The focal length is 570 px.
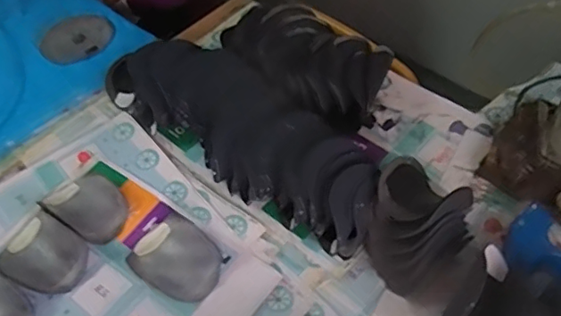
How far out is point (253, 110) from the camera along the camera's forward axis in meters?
0.87

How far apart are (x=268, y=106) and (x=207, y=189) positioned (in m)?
0.17

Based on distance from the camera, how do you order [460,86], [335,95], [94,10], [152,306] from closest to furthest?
1. [152,306]
2. [335,95]
3. [94,10]
4. [460,86]

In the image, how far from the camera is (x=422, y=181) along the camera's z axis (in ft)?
2.73

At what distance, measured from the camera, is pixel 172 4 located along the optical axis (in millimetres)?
1599

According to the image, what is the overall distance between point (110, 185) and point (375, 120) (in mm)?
461

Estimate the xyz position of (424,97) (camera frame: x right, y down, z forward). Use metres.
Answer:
(0.265, -0.111, 1.055)

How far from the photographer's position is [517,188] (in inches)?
34.40

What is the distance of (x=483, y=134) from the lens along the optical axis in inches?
38.09

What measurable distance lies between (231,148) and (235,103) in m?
0.09

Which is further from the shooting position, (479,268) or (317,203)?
(317,203)

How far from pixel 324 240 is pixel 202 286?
0.19 meters

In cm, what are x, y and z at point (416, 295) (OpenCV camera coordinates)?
(18.4, 18.4, 77.8)

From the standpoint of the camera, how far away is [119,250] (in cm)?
85.7

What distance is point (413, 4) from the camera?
215.4 centimetres

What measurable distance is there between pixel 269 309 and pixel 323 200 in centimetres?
16.5

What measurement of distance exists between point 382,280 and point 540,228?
0.22 meters

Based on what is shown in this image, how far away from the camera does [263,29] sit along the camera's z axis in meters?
1.02

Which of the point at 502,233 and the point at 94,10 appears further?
the point at 94,10

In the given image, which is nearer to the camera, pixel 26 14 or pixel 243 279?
pixel 243 279

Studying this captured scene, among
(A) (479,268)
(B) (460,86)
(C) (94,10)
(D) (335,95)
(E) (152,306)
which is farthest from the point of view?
(B) (460,86)

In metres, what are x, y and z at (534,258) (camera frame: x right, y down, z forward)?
(0.331, 0.130, 0.754)

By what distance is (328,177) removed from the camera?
789 millimetres
